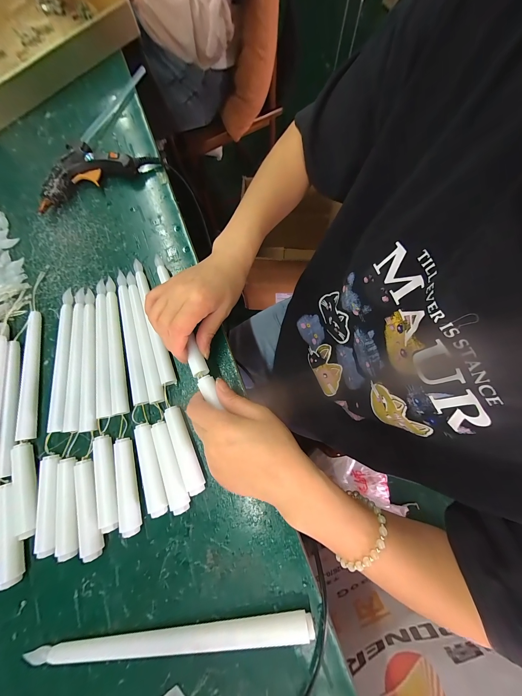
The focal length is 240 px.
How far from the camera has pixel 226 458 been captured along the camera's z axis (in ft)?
0.65

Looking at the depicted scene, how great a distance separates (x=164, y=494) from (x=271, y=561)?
0.12 m

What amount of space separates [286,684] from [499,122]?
0.45 metres

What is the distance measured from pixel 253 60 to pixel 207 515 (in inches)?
42.71

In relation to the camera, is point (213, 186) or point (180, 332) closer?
point (180, 332)

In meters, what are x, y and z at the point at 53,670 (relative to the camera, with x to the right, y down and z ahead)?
(-0.178, 0.276, 0.208)

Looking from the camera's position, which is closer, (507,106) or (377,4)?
(507,106)

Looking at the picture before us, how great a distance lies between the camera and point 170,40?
509mm

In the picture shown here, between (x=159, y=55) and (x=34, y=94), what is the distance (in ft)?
1.52

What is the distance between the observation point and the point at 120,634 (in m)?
0.22

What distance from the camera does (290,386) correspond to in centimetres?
48.2

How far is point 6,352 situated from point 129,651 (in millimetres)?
318

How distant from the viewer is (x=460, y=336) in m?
0.18

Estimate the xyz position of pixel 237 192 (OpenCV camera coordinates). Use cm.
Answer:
(-16.2, -108.2, 169.9)

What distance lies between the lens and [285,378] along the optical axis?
0.48m

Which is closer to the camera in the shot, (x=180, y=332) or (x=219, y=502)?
(x=180, y=332)

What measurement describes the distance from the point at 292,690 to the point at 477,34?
503 millimetres

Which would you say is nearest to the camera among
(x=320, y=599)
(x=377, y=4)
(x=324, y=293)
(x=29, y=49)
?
(x=320, y=599)

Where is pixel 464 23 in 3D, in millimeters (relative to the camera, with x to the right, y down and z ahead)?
(121, -193, 145)

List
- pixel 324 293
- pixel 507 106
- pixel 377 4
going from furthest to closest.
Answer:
pixel 377 4 → pixel 324 293 → pixel 507 106

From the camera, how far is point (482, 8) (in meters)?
0.14

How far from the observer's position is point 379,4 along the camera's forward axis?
123.2cm

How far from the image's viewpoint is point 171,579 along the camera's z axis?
0.23 meters
